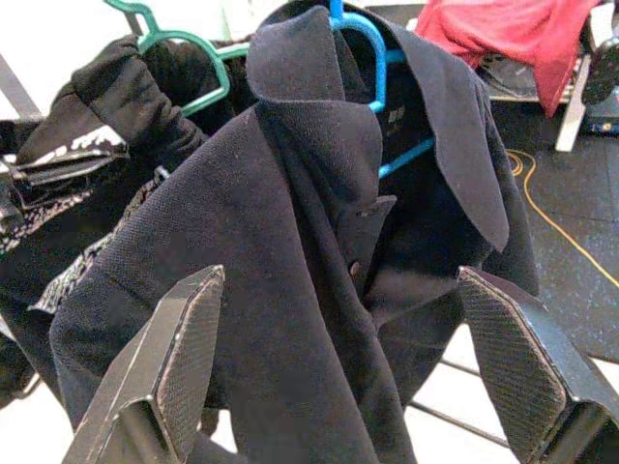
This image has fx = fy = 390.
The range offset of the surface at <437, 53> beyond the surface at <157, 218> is 2.9 in.
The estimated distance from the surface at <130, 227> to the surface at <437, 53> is 8.1 in.
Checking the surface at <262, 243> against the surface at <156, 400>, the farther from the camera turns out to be the surface at <262, 243>.
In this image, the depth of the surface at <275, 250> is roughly 7.5 in.
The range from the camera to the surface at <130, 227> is 6.6 in.
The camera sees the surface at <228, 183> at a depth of 7.0 in.
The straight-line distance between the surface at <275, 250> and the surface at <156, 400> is 4.9 in.
